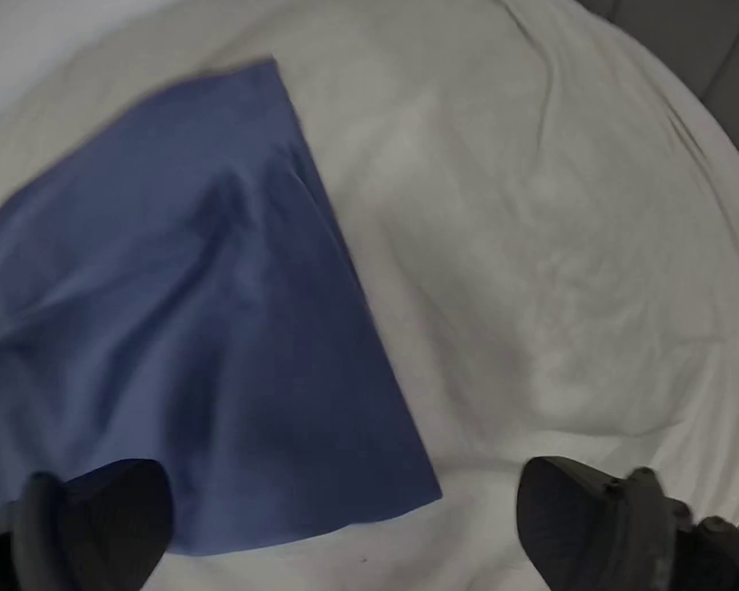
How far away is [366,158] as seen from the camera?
0.579 feet

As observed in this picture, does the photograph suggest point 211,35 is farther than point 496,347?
Yes

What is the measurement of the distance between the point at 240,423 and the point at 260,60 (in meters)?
0.282

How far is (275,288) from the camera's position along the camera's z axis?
0.150 meters

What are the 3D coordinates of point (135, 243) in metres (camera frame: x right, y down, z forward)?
(-0.141, -0.033, 0.162)

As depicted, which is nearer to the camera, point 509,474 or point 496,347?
point 509,474

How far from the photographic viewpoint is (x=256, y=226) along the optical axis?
16.2 centimetres

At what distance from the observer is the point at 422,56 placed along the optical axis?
21.6 centimetres

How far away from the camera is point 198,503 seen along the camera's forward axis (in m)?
0.113

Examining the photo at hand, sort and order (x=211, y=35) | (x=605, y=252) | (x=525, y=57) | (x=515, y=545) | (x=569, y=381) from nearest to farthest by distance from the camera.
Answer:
(x=515, y=545) < (x=569, y=381) < (x=605, y=252) < (x=525, y=57) < (x=211, y=35)

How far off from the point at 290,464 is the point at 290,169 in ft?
0.504

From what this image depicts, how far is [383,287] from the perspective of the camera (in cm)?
15.1

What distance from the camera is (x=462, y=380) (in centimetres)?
13.5

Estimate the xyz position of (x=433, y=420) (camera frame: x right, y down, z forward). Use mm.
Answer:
(28, 52, 129)

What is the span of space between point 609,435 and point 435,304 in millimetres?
111

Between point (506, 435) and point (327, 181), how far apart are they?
0.511ft

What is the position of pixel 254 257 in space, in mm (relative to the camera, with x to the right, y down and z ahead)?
(-58, -19, 156)

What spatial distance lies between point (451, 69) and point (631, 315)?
0.212m

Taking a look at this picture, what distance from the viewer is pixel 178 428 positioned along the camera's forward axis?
12.6 cm

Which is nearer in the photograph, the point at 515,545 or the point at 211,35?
the point at 515,545

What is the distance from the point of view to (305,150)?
179mm

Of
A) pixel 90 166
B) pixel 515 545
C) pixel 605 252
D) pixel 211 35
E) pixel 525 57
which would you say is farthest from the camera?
pixel 211 35

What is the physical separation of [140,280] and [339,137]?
0.145 meters
